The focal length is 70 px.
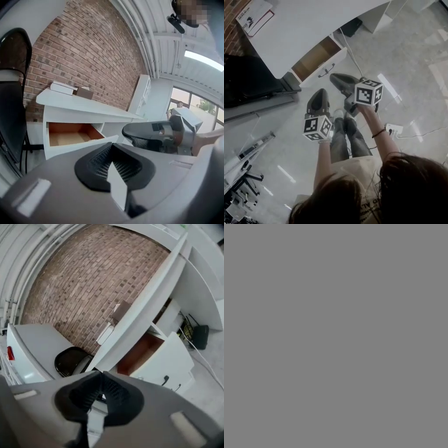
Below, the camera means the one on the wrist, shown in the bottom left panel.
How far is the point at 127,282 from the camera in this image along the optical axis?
0.74 m

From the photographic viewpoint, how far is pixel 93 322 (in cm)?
83.8

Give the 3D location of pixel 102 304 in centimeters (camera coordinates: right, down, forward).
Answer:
(-10.9, -37.4, 79.9)

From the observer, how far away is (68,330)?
0.86 m

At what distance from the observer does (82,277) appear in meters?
0.74

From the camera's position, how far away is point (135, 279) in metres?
0.74

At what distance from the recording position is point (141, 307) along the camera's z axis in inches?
8.37

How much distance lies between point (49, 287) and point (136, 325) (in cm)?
137.5

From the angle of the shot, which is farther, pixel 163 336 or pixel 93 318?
pixel 93 318

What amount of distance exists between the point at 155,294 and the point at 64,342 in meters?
0.92

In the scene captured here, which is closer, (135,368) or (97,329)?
(135,368)

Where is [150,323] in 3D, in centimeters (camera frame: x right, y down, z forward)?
(16.1, -5.1, 28.2)

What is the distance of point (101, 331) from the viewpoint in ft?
2.79

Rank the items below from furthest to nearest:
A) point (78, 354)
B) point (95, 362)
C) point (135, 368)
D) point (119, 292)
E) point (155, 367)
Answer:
point (119, 292) → point (78, 354) → point (135, 368) → point (155, 367) → point (95, 362)

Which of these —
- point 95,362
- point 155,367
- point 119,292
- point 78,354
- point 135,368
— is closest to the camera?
point 95,362

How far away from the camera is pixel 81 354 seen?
71.0 centimetres

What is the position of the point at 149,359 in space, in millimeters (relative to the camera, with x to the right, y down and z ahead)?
(179, 111, 315)

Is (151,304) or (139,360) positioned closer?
(151,304)

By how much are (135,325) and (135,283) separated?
2.505 ft

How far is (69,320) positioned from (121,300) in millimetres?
714

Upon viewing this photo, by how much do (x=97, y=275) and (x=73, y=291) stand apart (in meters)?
0.37

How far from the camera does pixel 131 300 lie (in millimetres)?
782

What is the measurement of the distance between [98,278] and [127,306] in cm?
53.9
